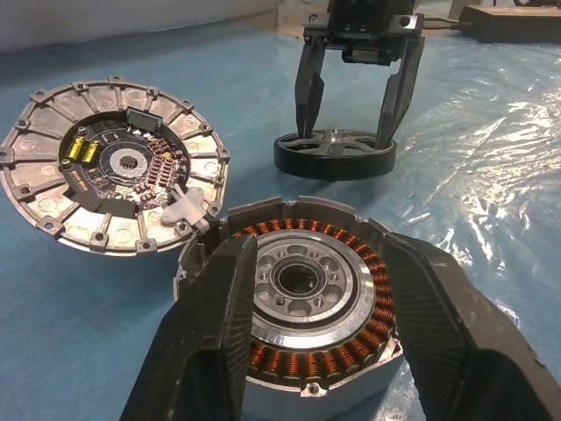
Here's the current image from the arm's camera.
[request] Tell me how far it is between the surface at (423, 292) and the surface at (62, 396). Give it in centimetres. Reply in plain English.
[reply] The vector from the surface at (423, 292) to the surface at (62, 396) has a length of 13.3 centimetres.
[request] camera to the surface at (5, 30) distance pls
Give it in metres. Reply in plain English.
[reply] The distance from the camera to the surface at (5, 30) is 0.477 metres.
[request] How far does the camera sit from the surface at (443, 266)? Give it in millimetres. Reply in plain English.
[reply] Seen from the camera, the surface at (443, 266) lies at a depth of 75 millimetres.
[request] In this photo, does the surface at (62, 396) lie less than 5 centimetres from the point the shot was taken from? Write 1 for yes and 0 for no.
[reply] 0
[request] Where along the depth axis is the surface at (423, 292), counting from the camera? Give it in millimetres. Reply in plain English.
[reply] The estimated depth of the surface at (423, 292) from the camera is 74 millimetres.
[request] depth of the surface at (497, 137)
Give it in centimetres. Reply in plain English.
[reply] The surface at (497, 137) sits 30.8 centimetres from the camera.
